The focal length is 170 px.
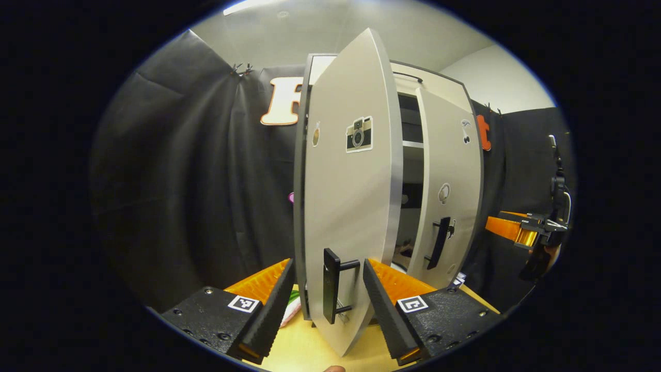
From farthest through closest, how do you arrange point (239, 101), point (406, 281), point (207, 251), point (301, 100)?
point (239, 101) > point (207, 251) > point (301, 100) > point (406, 281)

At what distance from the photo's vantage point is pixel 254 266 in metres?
0.613

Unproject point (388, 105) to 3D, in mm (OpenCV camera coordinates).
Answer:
(48, -79, 116)

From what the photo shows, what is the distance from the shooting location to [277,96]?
563 millimetres

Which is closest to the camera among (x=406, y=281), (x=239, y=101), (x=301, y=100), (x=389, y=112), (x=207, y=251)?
(x=406, y=281)

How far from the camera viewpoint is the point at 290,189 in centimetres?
63.1

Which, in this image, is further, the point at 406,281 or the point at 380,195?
the point at 380,195

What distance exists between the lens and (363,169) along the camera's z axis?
152 millimetres

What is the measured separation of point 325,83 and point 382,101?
18.8 centimetres

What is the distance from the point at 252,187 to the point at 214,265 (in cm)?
37.8

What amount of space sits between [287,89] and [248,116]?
212 millimetres

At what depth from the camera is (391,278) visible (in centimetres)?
9.7

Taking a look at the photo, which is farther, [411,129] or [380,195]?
[411,129]

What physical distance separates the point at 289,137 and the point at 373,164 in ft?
1.740

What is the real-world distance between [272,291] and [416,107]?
568mm

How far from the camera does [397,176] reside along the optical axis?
0.120 meters

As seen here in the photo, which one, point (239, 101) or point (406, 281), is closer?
point (406, 281)

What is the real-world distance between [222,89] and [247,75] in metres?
0.210

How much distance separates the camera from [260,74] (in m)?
0.552

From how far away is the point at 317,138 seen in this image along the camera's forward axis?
0.263m

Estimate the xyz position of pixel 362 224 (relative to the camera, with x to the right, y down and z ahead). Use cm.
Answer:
(3.1, 3.9, 15.2)

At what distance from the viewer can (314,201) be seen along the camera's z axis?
272mm

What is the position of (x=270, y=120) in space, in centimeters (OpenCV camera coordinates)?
(-23.9, -30.9, 57.6)
